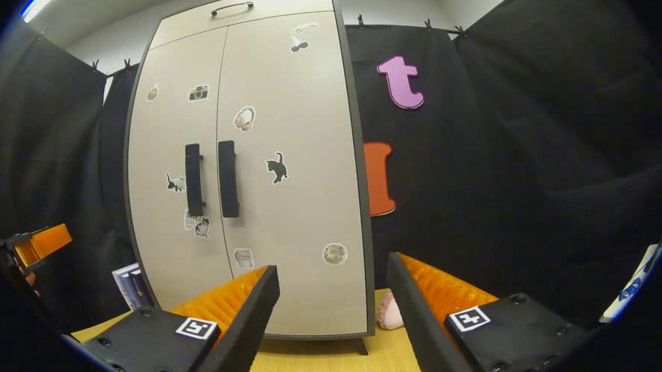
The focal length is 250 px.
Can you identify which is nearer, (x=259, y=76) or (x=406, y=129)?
(x=259, y=76)

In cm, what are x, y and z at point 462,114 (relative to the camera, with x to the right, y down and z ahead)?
(59.6, -34.3, 90.6)

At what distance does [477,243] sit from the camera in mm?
914

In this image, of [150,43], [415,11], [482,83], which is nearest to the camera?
[150,43]

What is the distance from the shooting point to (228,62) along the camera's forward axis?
41.4 cm

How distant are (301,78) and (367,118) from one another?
1.762 ft

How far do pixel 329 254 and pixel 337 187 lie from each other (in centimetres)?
14.3

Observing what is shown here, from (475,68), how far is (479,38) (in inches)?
7.57

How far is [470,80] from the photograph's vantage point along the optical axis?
907 millimetres

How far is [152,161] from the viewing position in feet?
1.39

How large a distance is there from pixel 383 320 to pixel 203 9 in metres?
1.19

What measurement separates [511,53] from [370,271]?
1100mm

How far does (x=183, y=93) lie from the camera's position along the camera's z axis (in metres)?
0.41

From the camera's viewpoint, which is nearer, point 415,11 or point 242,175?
point 242,175

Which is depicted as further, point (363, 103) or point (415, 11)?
point (415, 11)

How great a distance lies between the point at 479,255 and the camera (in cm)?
91.5

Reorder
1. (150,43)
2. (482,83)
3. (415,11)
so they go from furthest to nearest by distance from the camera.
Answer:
(415,11) > (482,83) > (150,43)

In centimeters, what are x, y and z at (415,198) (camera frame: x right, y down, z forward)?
(34.3, 6.2, 93.0)

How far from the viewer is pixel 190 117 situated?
1.367 feet

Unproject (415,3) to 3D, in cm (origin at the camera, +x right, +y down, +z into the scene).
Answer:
(71.0, -163.4, 128.4)

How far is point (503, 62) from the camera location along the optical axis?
71.1cm

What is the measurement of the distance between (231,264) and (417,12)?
82.27 inches

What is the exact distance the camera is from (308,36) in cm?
41.8
